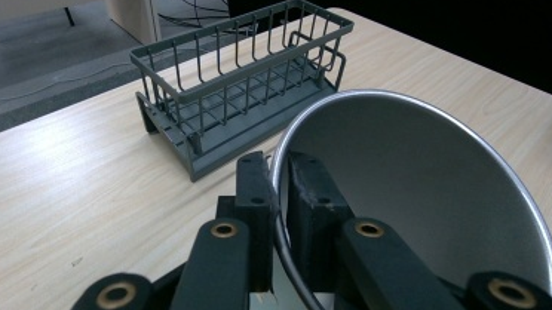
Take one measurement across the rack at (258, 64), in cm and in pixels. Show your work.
Real span ≈ 13.4 cm
Edges: (231, 20), (268, 135)
Span in pixels = √((268 − 231)² + (135 − 20)²) = 121 px
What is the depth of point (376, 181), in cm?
17.8
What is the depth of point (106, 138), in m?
0.36
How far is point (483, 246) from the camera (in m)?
0.13
